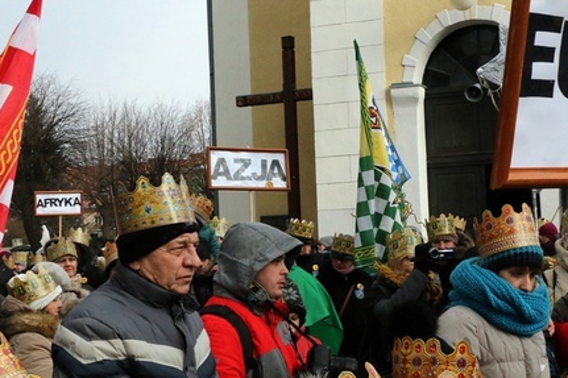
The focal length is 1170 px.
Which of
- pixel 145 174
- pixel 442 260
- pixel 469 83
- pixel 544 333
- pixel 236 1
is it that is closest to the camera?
pixel 145 174

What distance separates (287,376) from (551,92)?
2476 millimetres

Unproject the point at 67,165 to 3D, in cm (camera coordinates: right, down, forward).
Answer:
(-881, -97, 4844)

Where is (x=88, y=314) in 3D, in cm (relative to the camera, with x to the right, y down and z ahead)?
(-63, 40, 381)

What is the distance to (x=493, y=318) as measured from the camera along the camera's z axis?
5.10m

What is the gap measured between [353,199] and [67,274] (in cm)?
779

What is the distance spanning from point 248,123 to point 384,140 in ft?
32.1

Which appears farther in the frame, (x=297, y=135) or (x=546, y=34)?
(x=297, y=135)

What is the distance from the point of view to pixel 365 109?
10.8 m

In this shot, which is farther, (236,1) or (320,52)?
(236,1)

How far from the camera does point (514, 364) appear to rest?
16.5ft

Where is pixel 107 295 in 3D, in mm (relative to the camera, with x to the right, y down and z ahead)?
(-590, 358, 3961)

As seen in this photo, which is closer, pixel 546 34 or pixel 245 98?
pixel 546 34

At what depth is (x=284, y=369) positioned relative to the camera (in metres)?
4.74

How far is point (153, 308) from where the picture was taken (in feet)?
13.2

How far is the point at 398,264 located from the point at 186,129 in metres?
47.7

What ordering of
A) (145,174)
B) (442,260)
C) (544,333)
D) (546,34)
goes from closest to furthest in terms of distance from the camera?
(546,34), (145,174), (544,333), (442,260)

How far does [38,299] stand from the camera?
6364mm

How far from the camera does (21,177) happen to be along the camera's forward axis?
46459 millimetres

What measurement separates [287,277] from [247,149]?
684 cm

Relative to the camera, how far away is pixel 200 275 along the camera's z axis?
7.90 metres

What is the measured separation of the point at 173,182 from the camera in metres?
4.41

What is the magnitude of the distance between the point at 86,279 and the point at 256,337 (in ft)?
21.4
